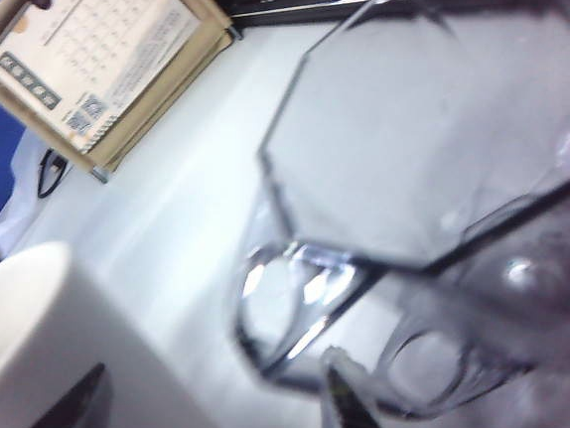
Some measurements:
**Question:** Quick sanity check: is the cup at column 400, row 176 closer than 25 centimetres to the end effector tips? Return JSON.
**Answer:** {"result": true}

